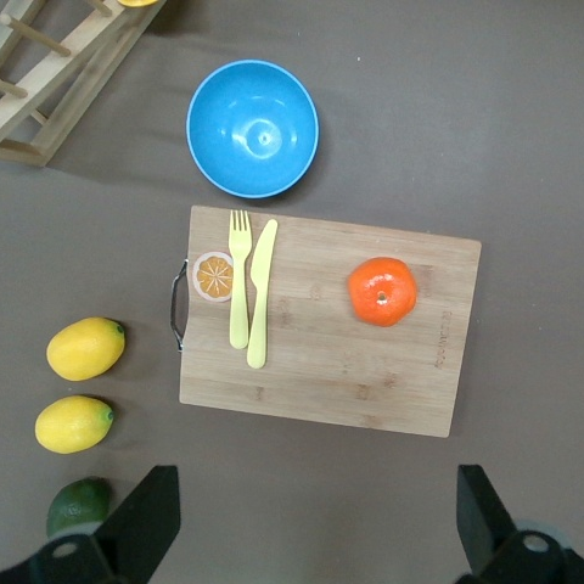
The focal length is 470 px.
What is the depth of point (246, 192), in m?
0.49
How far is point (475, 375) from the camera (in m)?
0.56
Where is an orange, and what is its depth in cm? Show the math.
Location: (382, 285)
Edges: (372, 258), (393, 323)
Size in pixels = sqrt((393 - 372)^2 + (323 - 258)^2) = 68 px
Physical size: about 7.1 cm
Depth = focal length * physical size / size in pixels = 470 * 7.1 / 68 = 49.1 cm
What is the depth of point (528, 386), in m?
0.56
